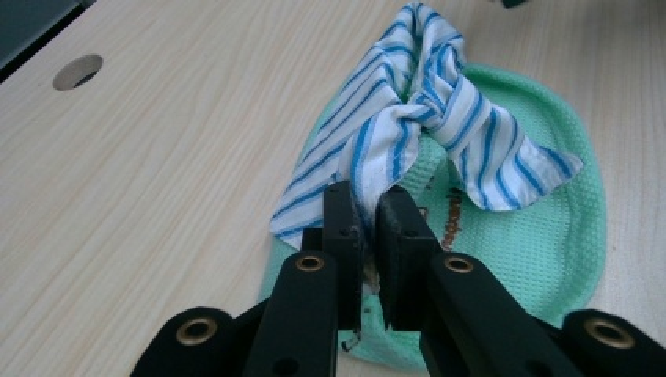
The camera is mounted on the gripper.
The z-distance from the camera to the blue-and-white striped cloth near [417, 118] is 0.101 metres.
The range from the camera to the round green mat near [552, 236] is 0.158 metres.
The spot at [522, 183] sits 0.136 metres from the camera.
The estimated depth of the spot at [580, 292] from the camera is 0.142 metres.
